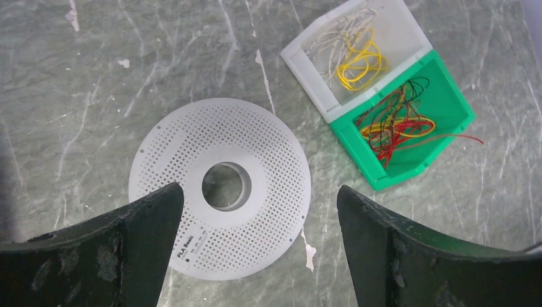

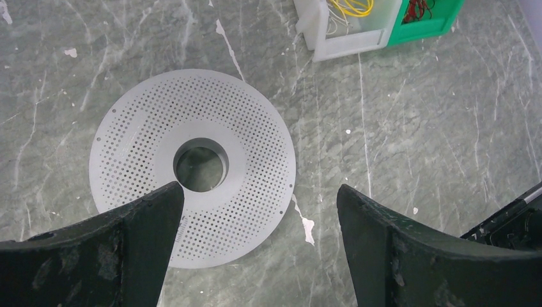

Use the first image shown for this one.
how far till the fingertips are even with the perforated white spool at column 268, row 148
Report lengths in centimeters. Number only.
12.9
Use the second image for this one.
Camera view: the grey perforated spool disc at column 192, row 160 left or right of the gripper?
left
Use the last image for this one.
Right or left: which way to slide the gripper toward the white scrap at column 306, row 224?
right
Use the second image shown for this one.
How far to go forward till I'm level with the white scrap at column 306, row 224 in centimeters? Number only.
8.0
